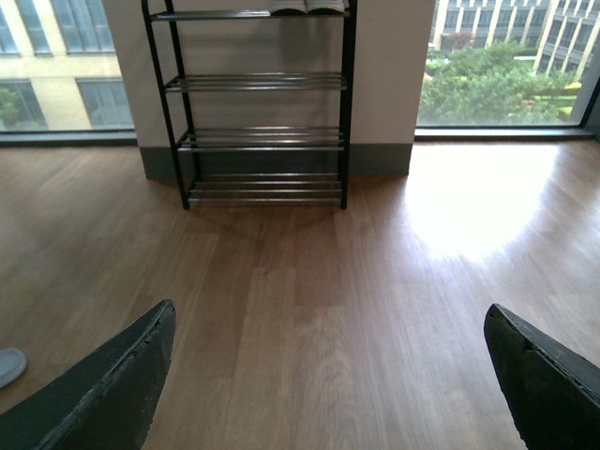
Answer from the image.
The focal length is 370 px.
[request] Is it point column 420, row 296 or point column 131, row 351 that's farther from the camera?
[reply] Point column 420, row 296
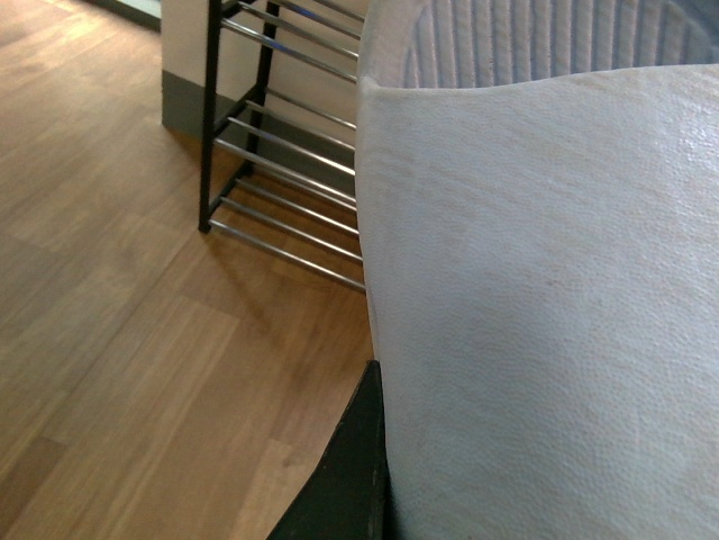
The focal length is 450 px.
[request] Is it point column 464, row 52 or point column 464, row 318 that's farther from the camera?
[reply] Point column 464, row 52
